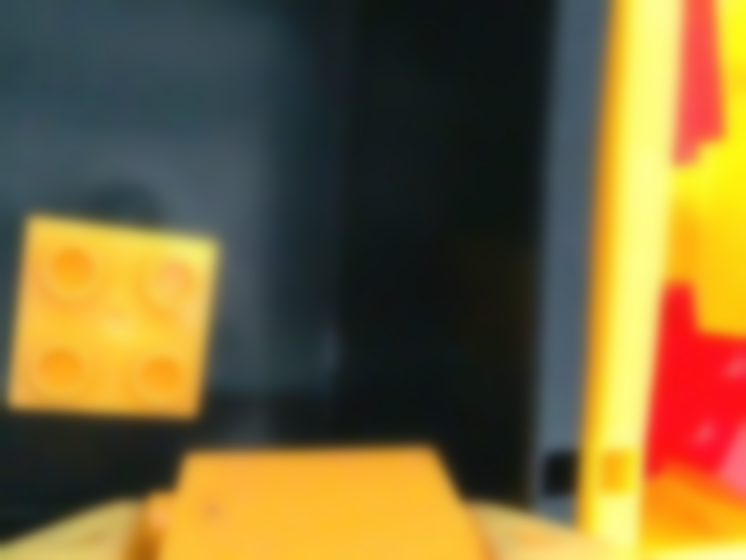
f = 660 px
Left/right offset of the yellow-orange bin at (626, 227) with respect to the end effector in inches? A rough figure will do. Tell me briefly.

Best guess: 2 in right.

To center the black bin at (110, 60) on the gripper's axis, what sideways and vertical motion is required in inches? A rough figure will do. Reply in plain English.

2 in left and 2 in up in the end effector's frame.

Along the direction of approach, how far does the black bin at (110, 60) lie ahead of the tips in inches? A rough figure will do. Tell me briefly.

3 in.

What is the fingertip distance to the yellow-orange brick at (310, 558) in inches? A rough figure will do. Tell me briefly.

1 in, roughly.

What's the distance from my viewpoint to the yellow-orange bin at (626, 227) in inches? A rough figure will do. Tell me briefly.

Estimated at 4 in.

